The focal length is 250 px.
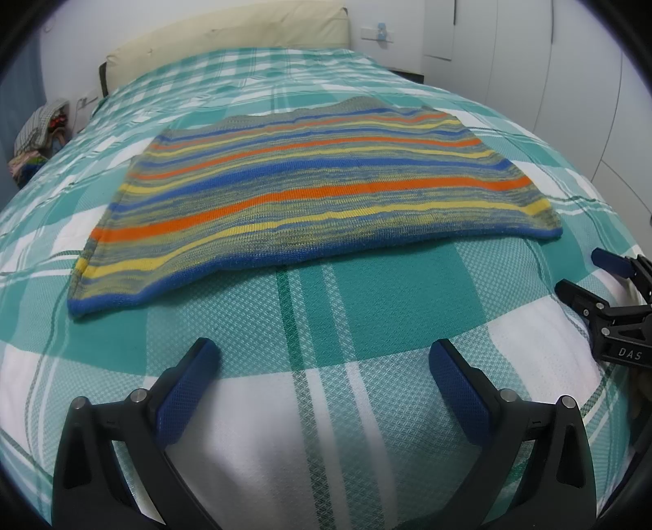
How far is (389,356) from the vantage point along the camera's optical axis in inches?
3.82

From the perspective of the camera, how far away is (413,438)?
75 mm

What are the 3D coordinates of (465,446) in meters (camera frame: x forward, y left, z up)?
(0.069, -0.057, -0.071)

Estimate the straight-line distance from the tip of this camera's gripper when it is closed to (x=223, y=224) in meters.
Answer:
0.082

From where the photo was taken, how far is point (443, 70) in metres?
1.182

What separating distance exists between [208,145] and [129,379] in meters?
0.238

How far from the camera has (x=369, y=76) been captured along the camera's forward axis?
0.632 metres

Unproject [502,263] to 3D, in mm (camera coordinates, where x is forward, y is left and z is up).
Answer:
(123, -108, 4)

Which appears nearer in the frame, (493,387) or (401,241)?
(493,387)

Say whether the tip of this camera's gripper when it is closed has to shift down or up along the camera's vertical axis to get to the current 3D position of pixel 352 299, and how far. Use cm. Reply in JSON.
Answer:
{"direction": "up", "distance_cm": 2.1}

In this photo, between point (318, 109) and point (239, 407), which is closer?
point (239, 407)

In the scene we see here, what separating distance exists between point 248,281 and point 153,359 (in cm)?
6.1

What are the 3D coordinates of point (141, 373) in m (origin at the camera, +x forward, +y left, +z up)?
(0.085, 0.083, -0.047)

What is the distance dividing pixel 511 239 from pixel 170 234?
22.5cm

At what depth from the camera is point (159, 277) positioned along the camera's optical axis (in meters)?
0.110

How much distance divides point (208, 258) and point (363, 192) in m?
0.101

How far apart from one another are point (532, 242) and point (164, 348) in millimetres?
238

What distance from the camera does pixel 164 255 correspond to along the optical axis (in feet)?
0.399

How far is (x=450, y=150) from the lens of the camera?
20.6cm

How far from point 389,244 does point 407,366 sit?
66 millimetres

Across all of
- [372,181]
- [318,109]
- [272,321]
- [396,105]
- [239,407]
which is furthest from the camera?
[396,105]

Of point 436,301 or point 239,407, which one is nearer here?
point 239,407

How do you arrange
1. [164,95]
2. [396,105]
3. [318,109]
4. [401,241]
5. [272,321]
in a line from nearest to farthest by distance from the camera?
[272,321] → [401,241] → [318,109] → [396,105] → [164,95]

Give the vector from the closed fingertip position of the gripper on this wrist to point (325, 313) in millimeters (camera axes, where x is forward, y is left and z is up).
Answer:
(-23, -2, 16)

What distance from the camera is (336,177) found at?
166 mm

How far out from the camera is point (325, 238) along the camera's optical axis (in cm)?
12.6

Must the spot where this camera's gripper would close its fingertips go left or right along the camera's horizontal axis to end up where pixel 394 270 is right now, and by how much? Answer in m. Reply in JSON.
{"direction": "right", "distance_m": 0.035}
